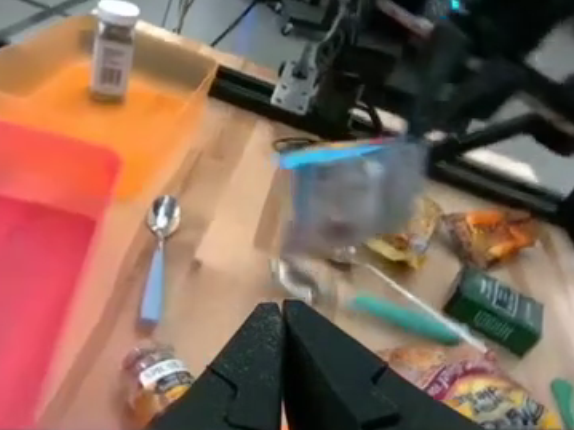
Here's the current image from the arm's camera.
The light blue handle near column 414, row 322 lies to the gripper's right.
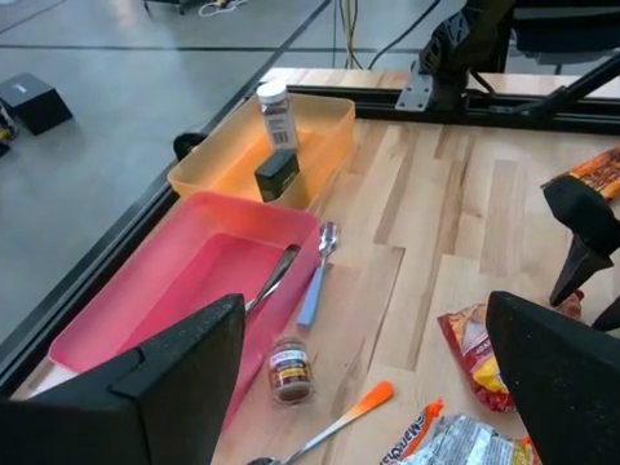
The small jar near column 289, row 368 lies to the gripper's left.
